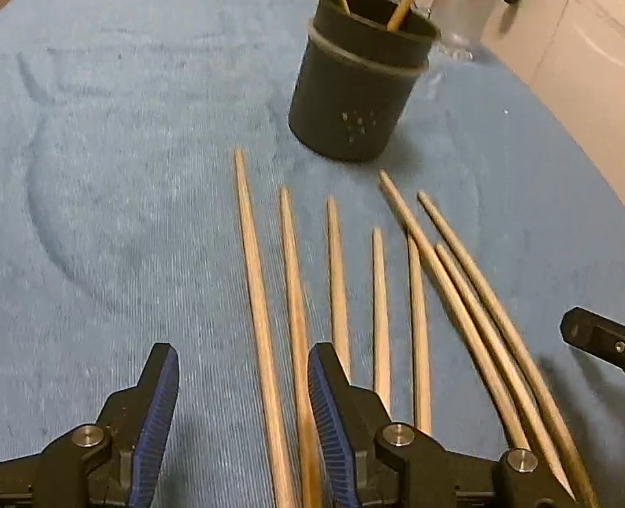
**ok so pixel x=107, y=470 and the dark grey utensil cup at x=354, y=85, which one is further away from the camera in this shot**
That would be the dark grey utensil cup at x=354, y=85.

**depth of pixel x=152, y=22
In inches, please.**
Looks like 14.3 in.

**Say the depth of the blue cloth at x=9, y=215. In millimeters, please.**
About 183 mm.

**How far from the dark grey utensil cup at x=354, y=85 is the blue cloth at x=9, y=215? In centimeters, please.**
Estimated: 21.1 cm.

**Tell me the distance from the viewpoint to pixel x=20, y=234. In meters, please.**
Estimated at 0.178 m.

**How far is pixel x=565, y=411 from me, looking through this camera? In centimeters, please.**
Pixel x=565, y=411 sits about 19.8 cm away.

